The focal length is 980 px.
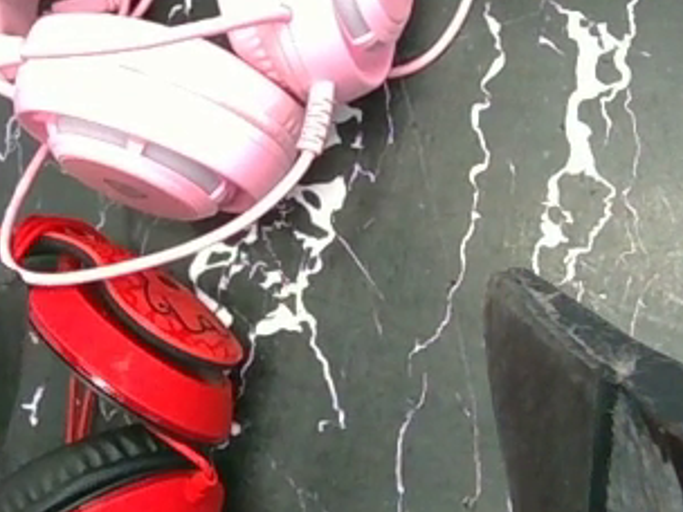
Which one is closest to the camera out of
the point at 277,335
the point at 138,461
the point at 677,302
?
the point at 138,461

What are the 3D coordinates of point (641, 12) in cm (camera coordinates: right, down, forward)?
(11.2, -9.1, 36.3)

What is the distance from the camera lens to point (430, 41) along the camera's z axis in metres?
0.384

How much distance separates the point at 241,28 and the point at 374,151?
4.02 inches

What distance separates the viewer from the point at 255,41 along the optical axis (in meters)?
0.308

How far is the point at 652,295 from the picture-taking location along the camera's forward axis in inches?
13.84

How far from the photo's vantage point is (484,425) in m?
0.362

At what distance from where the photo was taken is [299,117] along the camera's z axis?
329 mm

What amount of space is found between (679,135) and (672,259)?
0.045m

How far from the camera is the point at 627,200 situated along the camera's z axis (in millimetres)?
357

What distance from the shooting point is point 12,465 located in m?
0.413

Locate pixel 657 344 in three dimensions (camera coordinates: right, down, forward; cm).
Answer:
(11.0, 3.1, 35.0)

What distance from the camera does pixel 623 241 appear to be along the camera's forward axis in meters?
0.356

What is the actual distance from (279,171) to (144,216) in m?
0.100

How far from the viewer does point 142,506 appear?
0.319 m

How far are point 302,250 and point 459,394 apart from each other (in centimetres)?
8.2

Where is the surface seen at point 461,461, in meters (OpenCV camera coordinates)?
(0.043, 0.074, 0.363)

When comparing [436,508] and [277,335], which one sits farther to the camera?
[277,335]

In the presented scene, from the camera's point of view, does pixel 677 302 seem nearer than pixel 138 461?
No

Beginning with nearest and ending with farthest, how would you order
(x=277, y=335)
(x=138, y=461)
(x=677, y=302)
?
(x=138, y=461), (x=677, y=302), (x=277, y=335)

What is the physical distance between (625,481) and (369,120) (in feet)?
0.997

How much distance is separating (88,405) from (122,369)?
3.32 inches
